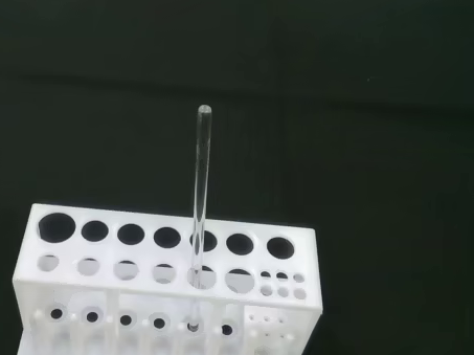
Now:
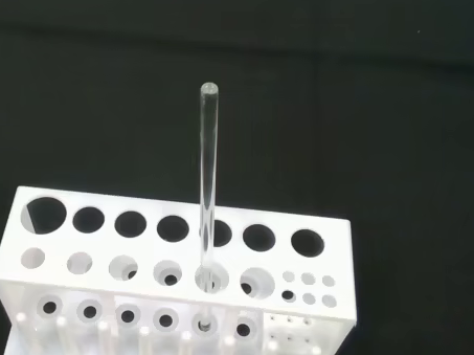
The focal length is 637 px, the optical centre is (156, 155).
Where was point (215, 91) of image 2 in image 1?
[209, 111]
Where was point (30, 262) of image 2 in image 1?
[46, 266]
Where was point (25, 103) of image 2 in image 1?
[28, 139]
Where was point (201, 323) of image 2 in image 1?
[190, 324]
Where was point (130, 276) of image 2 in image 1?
[132, 278]
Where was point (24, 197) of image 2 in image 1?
[38, 212]
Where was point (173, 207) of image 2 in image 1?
[166, 220]
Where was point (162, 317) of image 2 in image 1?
[156, 320]
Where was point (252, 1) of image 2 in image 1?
[225, 53]
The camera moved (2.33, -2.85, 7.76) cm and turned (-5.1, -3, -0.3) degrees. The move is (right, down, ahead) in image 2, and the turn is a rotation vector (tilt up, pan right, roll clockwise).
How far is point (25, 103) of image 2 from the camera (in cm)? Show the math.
Same point in image 1: (28, 139)
Lens distortion: small
With the camera's turn undone = (28, 139) rotated by (5.1, 3, 0.3) degrees = (62, 82)
Parallax in x = 62 - 25 = 37 px
Pixels from centre = 62 - 156 = -94 px
Depth = (focal length * move right - pixels from centre * move ahead) / parallax = (637 * 2.33 - (-94) * 7.76) / 37 = (1484.21 - (-729.44)) / 37 = 2213.65 / 37 = 59.8 cm
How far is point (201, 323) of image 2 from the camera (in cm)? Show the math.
Same point in image 1: (190, 324)
Lens distortion: small
With the camera's turn undone = (190, 324) rotated by (5.1, 3, 0.3) degrees = (222, 265)
Parallax in y = 265 - 323 = -58 px
Pixels from centre = 265 - 155 = 110 px
Depth = (focal length * move down - pixels from centre * move ahead) / parallax = (637 * (-2.85) - 110 * 7.76) / (-58) = (-1815.45 - 853.6) / (-58) = -2669.05 / (-58) = 46.0 cm
